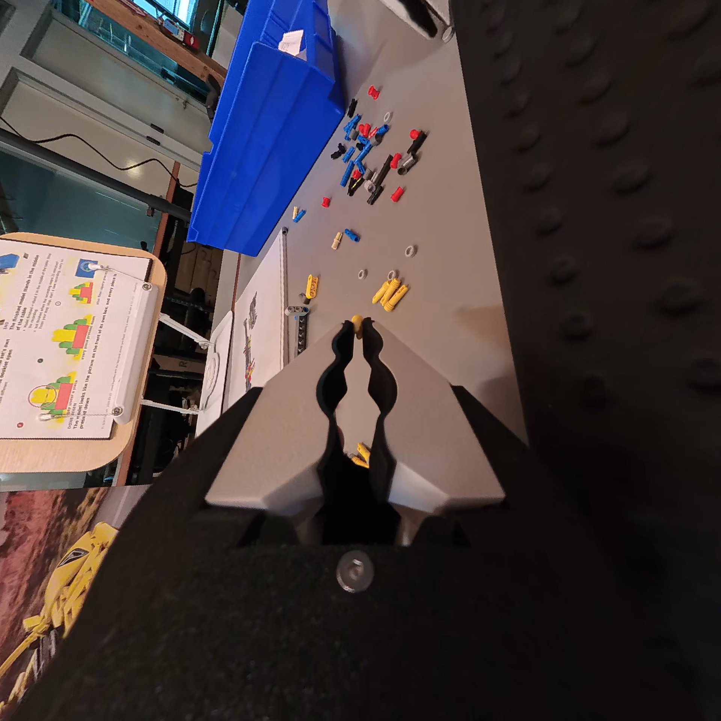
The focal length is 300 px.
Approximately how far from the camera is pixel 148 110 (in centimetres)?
421.4

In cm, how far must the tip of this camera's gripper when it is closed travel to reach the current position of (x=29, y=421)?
49.9

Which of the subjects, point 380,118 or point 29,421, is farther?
point 29,421

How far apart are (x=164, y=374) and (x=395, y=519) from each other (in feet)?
5.830

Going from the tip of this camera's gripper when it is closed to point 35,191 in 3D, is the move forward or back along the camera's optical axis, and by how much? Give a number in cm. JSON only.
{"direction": "forward", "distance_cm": 315.8}

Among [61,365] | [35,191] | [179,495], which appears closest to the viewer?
[179,495]

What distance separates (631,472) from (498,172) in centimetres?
12.9

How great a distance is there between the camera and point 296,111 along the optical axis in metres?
0.320

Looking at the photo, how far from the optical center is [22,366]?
0.406 meters

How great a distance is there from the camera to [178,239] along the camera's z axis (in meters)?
1.903

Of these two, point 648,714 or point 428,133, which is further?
point 428,133

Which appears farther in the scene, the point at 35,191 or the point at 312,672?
the point at 35,191

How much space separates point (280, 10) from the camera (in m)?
0.385

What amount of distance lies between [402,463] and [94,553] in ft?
1.523

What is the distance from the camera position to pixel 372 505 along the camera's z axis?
18.0 centimetres

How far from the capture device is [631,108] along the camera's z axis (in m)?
0.100

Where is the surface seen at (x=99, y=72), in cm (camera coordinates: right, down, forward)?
(-340.7, -375.5, 394.6)

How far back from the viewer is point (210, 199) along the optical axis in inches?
15.76

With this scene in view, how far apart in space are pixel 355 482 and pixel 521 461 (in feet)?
0.461

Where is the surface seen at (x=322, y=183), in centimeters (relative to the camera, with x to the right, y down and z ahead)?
(-4.3, -20.3, 34.6)

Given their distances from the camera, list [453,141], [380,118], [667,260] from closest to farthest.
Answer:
[667,260] < [453,141] < [380,118]

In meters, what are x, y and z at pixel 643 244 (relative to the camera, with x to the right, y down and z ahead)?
(0.084, -0.035, 0.090)

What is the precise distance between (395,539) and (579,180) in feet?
0.602

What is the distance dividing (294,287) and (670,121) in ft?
1.025

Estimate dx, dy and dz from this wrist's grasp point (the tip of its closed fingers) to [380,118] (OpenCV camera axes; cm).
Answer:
(1.8, -20.2, 11.7)

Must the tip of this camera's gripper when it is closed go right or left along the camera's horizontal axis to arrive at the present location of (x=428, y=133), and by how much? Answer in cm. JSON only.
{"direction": "right", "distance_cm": 4.8}

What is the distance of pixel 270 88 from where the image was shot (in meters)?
0.297
